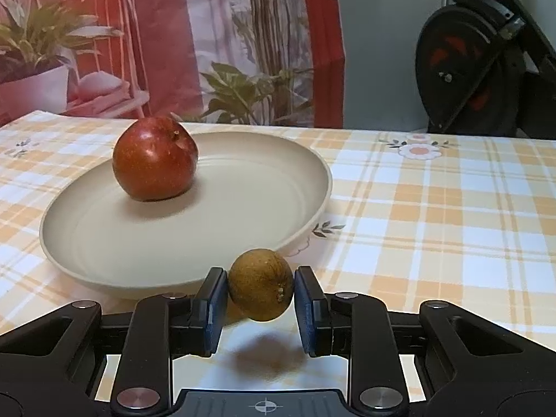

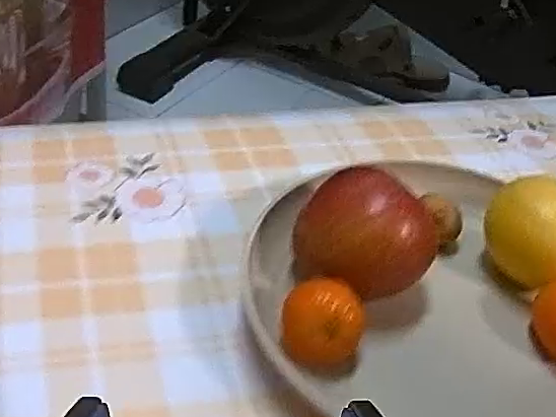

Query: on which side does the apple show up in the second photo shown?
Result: right
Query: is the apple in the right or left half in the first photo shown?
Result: left
